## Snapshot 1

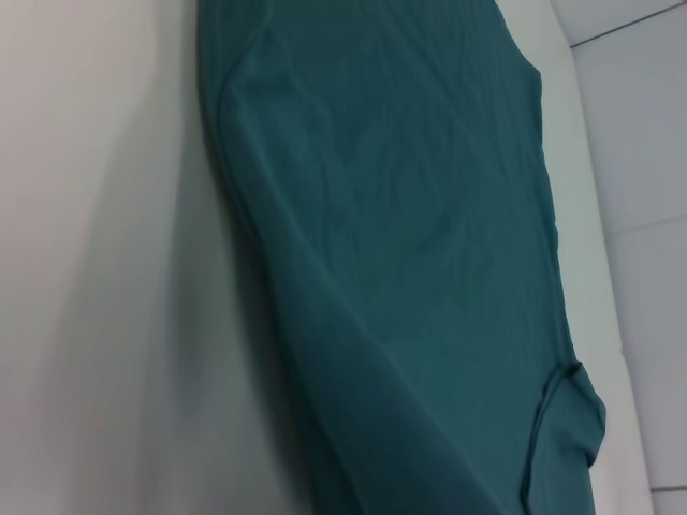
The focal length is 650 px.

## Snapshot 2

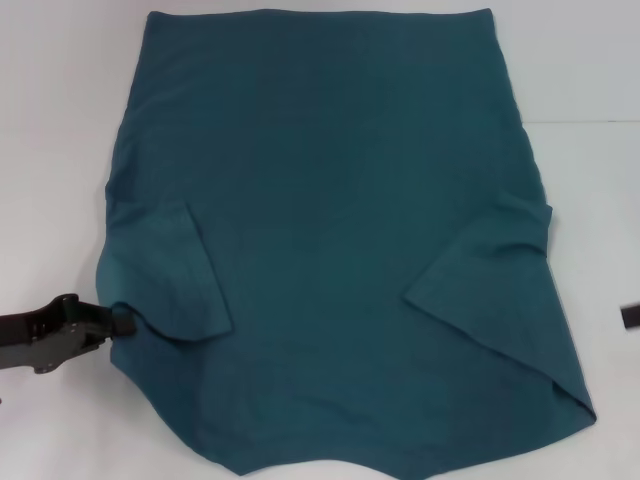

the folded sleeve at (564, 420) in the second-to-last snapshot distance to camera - 20.9 inches.
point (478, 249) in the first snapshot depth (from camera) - 18.5 inches.
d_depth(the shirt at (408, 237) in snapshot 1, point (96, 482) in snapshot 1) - 7.9 inches.
